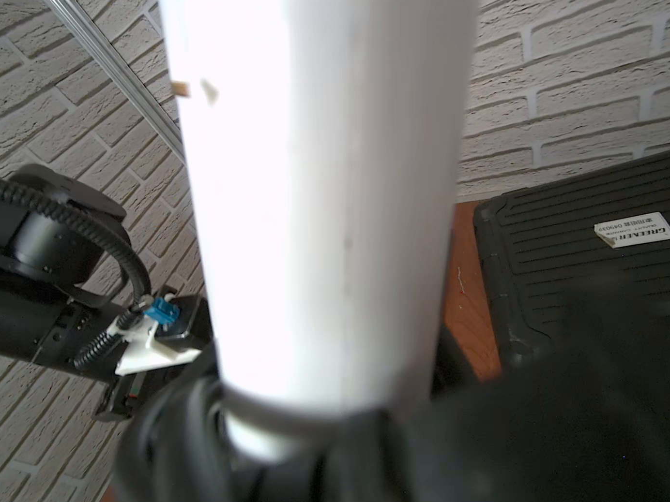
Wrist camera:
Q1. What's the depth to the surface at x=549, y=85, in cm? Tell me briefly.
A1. About 48.9 cm.

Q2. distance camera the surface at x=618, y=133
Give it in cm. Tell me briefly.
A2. Maybe 50.2 cm.

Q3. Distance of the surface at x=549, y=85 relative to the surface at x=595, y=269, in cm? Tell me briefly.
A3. It's about 27.8 cm.

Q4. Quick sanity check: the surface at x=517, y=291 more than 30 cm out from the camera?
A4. yes

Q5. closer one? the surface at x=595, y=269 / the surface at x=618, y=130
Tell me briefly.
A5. The surface at x=595, y=269, by the look of it.

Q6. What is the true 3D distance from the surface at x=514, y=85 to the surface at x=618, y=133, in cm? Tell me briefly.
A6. About 17.6 cm.

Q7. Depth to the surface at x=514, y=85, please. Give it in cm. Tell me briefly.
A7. I'd estimate 50.7 cm.

